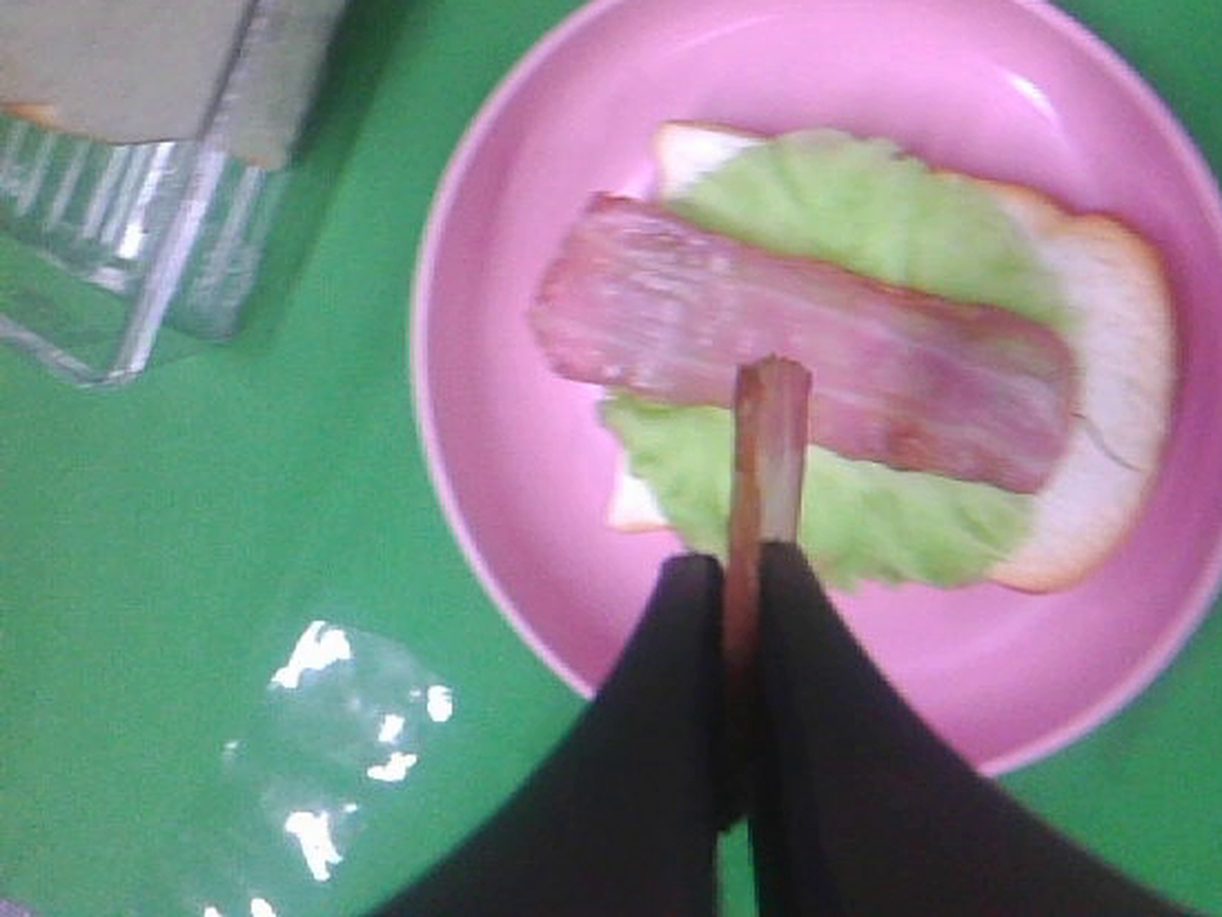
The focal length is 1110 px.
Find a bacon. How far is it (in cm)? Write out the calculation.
Pixel: (651, 306)
Edge pixels: (546, 273), (1068, 420)
Span in the image = √((1068 − 546)² + (420 − 273)²) = 542 px
Actual span ≈ 13.3 cm
Depth = focal length × actual span / span in the image = 1110 × 13.3 / 542 = 27.2 cm
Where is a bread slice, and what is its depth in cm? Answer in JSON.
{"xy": [1109, 270], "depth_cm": 26.7}
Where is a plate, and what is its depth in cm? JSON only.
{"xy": [862, 36], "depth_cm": 28.6}
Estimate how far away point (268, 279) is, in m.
0.333
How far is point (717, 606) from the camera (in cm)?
10.4
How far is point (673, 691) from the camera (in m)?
0.088
